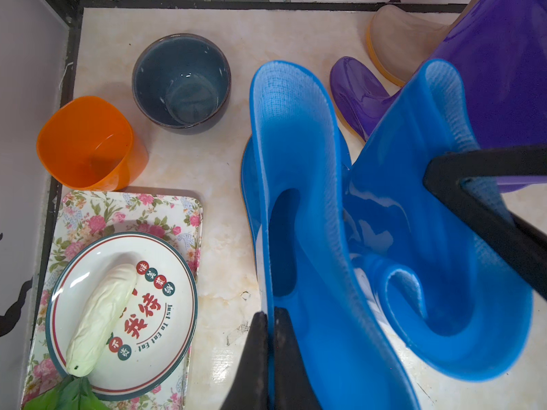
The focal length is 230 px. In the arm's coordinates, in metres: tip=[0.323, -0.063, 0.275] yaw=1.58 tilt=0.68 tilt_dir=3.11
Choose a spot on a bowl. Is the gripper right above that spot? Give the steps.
Bowl: pixel (180, 74)
Spot straight below the gripper: (261, 270)
Error right in the picture ≈ -0.132 m
Error up in the picture ≈ 0.290 m
Picture right, in the arm's axes = (cos(yaw), sin(yaw)) = (cos(1.58), sin(1.58)) = (-0.009, 1.000)
Picture up, in the arm's axes = (-sin(yaw), cos(yaw)) = (-1.000, -0.009)
Move = error right * picture right + error up * picture up = -0.132 * (-0.009, 1.000) + 0.290 * (-1.000, -0.009) = (-0.289, -0.135) m
Goal = tip + move = (0.323, -0.063) + (-0.289, -0.135) = (0.034, -0.198) m
Length of the move = sqrt((-0.289)^2 + (-0.135)^2) = 0.319 m
Lined up (within 0.02 m)? 0.319 >= 0.02, so no
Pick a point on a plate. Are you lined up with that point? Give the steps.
Plate: pixel (148, 342)
Spot straight below the gripper: (261, 270)
Error right in the picture ≈ -0.158 m
Error up in the picture ≈ -0.091 m
Picture right, in the arm's axes = (cos(yaw), sin(yaw)) = (cos(1.58), sin(1.58)) = (-0.009, 1.000)
Picture up, in the arm's axes = (-sin(yaw), cos(yaw)) = (-1.000, -0.009)
Move = error right * picture right + error up * picture up = -0.158 * (-0.009, 1.000) + (-0.091) * (-1.000, -0.009) = (0.092, -0.157) m
Goal = tip + move = (0.323, -0.063) + (0.092, -0.157) = (0.415, -0.220) m
Length of the move = sqrt(0.092^2 + (-0.157)^2) = 0.182 m
Lined up (within 0.02 m)? 0.182 >= 0.02, so no
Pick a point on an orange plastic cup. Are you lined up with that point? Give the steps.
Orange plastic cup: pixel (91, 151)
Spot straight below the gripper: (261, 270)
Error right in the picture ≈ -0.270 m
Error up in the picture ≈ 0.172 m
Picture right, in the arm's axes = (cos(yaw), sin(yaw)) = (cos(1.58), sin(1.58)) = (-0.009, 1.000)
Picture up, in the arm's axes = (-sin(yaw), cos(yaw)) = (-1.000, -0.009)
Move = error right * picture right + error up * picture up = -0.270 * (-0.009, 1.000) + 0.172 * (-1.000, -0.009) = (-0.170, -0.272) m
Goal = tip + move = (0.323, -0.063) + (-0.170, -0.272) = (0.153, -0.335) m
Length of the move = sqrt((-0.170)^2 + (-0.272)^2) = 0.321 m
Lined up (within 0.02 m)? 0.321 >= 0.02, so no
